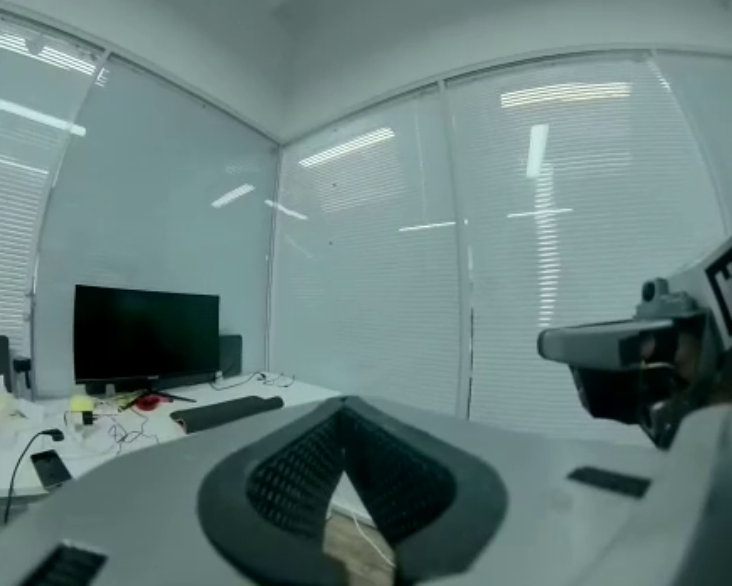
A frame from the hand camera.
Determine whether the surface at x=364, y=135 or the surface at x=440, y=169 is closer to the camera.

The surface at x=440, y=169.

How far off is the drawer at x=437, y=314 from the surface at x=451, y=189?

No drawer in view, so I can't say.

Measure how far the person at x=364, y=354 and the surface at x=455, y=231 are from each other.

I can't find the person in this picture.

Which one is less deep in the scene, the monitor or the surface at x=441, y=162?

The monitor.

